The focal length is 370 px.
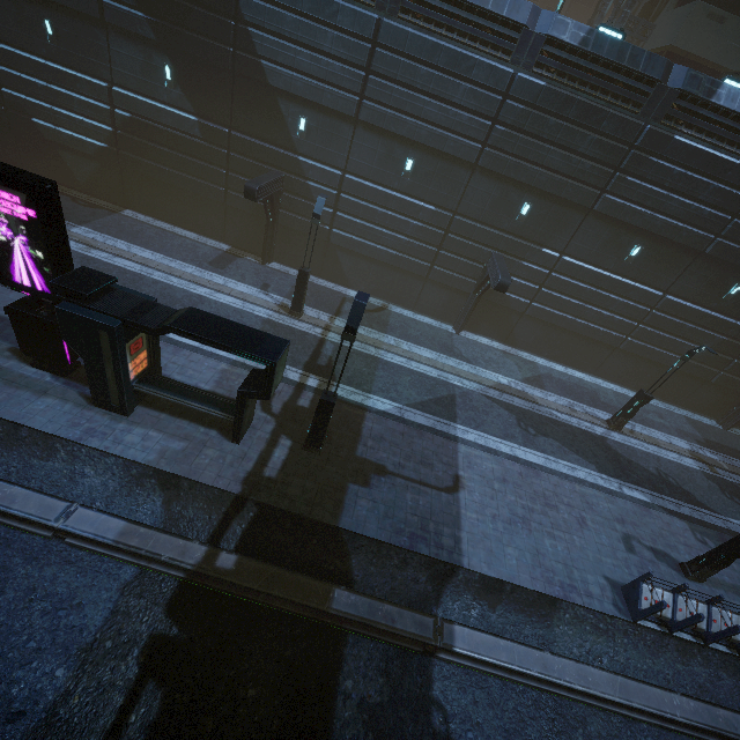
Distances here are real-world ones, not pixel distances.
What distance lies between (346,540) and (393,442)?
4147 mm

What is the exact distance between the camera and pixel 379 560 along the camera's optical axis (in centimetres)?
1093

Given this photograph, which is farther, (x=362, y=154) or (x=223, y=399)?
(x=362, y=154)

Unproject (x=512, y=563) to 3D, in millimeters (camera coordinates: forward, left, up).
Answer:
(11562, -4462, -6052)

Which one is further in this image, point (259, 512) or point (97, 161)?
point (97, 161)

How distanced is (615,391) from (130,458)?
25.0 m

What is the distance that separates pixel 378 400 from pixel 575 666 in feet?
33.3

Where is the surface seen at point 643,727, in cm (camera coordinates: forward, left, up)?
(1018, -752, -985)

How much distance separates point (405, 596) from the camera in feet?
35.3

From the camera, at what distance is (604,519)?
46.4ft

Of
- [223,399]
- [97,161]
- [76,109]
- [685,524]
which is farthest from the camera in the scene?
[97,161]

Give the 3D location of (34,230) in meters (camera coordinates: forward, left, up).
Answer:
(9.09, 8.25, 3.42)

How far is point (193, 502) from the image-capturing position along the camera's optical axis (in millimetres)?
10625

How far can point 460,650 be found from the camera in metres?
9.61

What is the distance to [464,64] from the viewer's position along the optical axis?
609 inches

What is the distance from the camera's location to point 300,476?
11641 millimetres

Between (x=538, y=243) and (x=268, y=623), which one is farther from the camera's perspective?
(x=538, y=243)

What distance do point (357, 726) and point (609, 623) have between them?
8.15 meters

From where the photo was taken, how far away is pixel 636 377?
22875mm

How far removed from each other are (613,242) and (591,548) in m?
14.7

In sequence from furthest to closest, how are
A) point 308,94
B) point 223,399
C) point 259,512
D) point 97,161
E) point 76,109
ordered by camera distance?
1. point 97,161
2. point 76,109
3. point 308,94
4. point 223,399
5. point 259,512

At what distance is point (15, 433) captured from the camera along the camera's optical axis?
10.4 meters

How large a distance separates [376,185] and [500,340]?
37.9 ft
